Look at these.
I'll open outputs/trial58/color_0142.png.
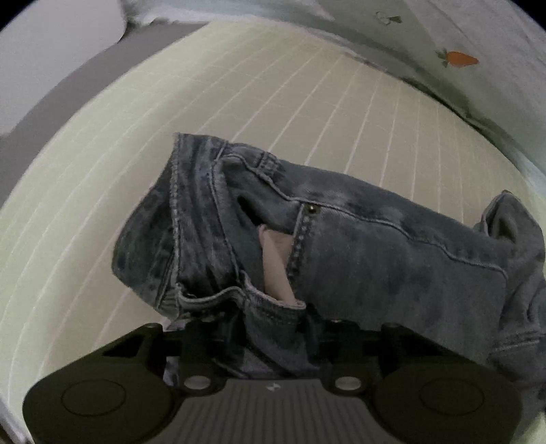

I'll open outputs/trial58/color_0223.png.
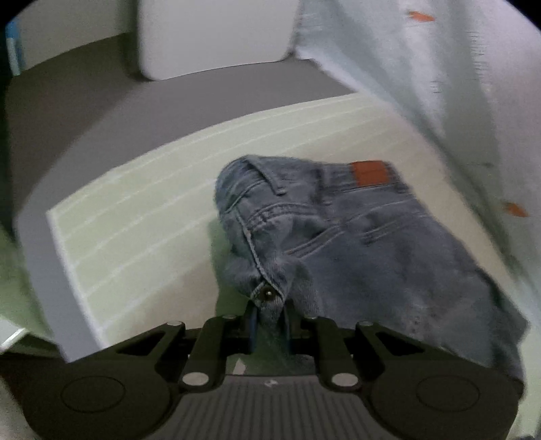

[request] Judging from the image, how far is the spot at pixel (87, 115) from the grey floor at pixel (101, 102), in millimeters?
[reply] 40 millimetres
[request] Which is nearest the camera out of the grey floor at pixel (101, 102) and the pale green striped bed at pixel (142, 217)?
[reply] The pale green striped bed
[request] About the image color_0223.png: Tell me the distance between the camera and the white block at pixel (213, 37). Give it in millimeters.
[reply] 352 millimetres
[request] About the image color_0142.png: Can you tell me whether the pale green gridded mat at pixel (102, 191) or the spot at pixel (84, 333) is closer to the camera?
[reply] The spot at pixel (84, 333)
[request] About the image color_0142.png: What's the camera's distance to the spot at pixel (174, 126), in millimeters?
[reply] 224 millimetres
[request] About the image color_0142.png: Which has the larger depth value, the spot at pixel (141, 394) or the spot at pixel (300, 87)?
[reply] The spot at pixel (300, 87)
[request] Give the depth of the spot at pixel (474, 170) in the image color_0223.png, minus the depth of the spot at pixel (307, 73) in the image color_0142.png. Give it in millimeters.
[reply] 152 millimetres
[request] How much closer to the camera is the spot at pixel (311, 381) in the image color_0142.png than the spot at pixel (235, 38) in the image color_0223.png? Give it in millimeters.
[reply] 322 millimetres
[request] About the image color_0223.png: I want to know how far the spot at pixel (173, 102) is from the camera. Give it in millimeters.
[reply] 340 millimetres
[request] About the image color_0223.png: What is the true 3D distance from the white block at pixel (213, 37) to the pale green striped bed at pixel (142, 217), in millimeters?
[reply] 385 millimetres
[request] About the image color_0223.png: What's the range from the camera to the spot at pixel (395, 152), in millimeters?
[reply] 437 millimetres
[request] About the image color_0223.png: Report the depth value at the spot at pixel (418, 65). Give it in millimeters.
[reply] 390 millimetres
